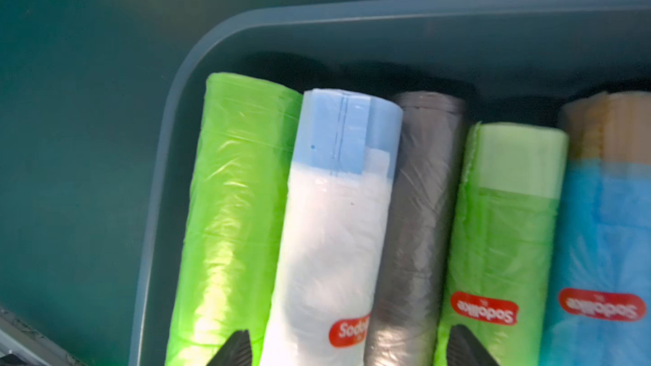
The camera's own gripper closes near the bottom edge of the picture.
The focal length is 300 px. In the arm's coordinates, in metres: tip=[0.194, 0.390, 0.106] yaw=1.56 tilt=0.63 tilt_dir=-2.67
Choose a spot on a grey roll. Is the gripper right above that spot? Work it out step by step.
Grey roll: pixel (414, 250)
Spot straight below the gripper: (366, 330)
Error right in the image ≈ 0.016 m
Error up in the image ≈ 0.025 m
Image right, in the arm's axes = (cos(yaw), sin(yaw)) = (cos(1.56), sin(1.56)) = (0.011, 1.000)
Image up, in the arm's axes = (-sin(yaw), cos(yaw)) = (-1.000, 0.011)
Move = error right * image right + error up * image up = 0.016 * (0.011, 1.000) + 0.025 * (-1.000, 0.011) = (-0.025, 0.016) m
New position = tip + move = (0.194, 0.390) + (-0.025, 0.016) = (0.169, 0.406) m
Length of the move = sqrt((-0.025)^2 + 0.016^2) = 0.030 m
Lined up (within 0.02 m)? 0.030 >= 0.02, so no
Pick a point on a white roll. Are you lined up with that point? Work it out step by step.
White roll: pixel (325, 259)
Spot straight below the gripper: (366, 330)
Error right in the image ≈ -0.013 m
Error up in the image ≈ 0.025 m
Image right, in the arm's axes = (cos(yaw), sin(yaw)) = (cos(1.56), sin(1.56)) = (0.011, 1.000)
Image up, in the arm's axes = (-sin(yaw), cos(yaw)) = (-1.000, 0.011)
Move = error right * image right + error up * image up = -0.013 * (0.011, 1.000) + 0.025 * (-1.000, 0.011) = (-0.025, -0.013) m
New position = tip + move = (0.194, 0.390) + (-0.025, -0.013) = (0.169, 0.377) m
Length of the move = sqrt((-0.025)^2 + (-0.013)^2) = 0.028 m
Lined up (within 0.02 m)? 0.028 >= 0.02, so no
